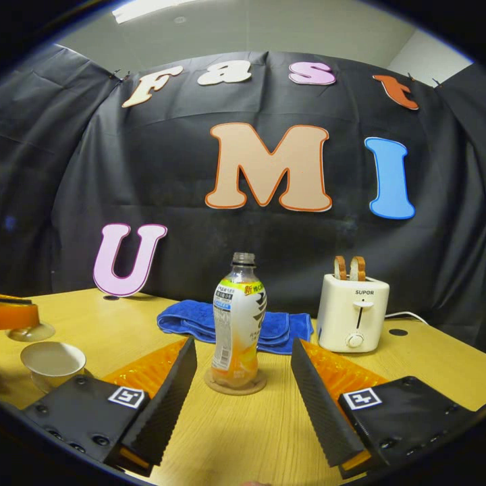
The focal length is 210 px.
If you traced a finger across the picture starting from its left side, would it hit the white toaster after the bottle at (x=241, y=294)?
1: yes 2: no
1
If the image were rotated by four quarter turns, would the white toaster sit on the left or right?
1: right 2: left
1
